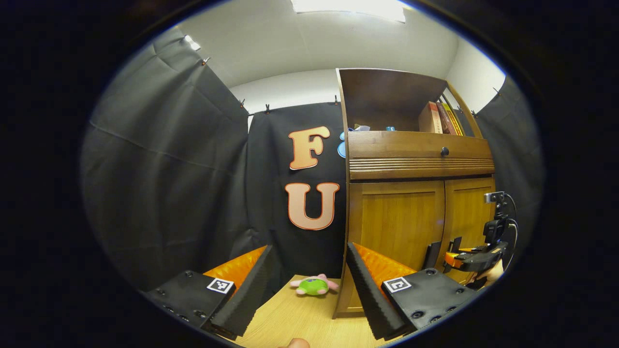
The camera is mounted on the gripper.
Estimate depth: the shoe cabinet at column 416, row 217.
That's 32.6 cm.
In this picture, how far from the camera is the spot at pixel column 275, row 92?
Its depth is about 178.5 cm.
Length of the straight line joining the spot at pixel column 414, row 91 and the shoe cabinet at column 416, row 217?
Around 75.7 cm, point to point.
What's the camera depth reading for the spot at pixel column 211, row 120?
63.7 cm.
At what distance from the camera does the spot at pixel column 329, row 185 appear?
It's about 92.1 cm away.
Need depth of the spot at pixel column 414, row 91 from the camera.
About 57.8 cm.
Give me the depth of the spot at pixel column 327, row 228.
Estimated at 89.6 cm.
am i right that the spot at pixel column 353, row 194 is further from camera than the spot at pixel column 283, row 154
No.
